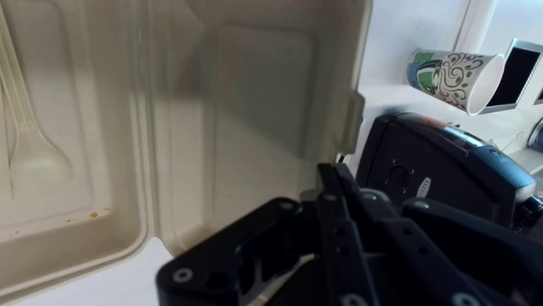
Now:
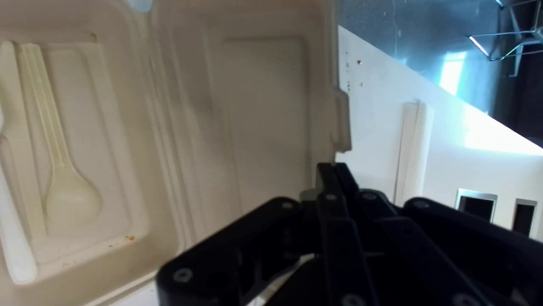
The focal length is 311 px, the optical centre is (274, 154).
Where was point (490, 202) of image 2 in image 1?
[537, 54]
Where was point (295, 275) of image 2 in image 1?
on the gripper
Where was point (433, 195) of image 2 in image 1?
[488, 46]
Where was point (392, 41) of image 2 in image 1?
out of view
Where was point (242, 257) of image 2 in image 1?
on the gripper
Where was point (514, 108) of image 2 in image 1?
out of view
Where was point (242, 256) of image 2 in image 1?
on the gripper
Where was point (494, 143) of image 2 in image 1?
out of view
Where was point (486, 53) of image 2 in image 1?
out of view
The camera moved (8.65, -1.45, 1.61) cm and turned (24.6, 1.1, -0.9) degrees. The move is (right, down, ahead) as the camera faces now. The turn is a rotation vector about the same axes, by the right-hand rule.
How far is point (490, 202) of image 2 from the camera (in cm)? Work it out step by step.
Same point in image 1: (537, 54)
Lens distortion: small
Without the rotation = (537, 54) rotated by (-24.6, -1.1, 0.9) degrees = (518, 195)
Parallax in x = 518 - 490 = 28 px
Pixels from centre = 518 - 274 = 244 px
Depth = (focal length · move right - pixels from centre · move ahead) / parallax = (311 · 8.65 - 244 · 1.61) / 28 = (2690.15 - 392.84) / 28 = 2297.31 / 28 = 82.0 cm
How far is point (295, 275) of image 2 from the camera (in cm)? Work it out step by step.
Same point in image 1: it moves with the camera, so can't triangulate
Depth ≈ 8.9 cm
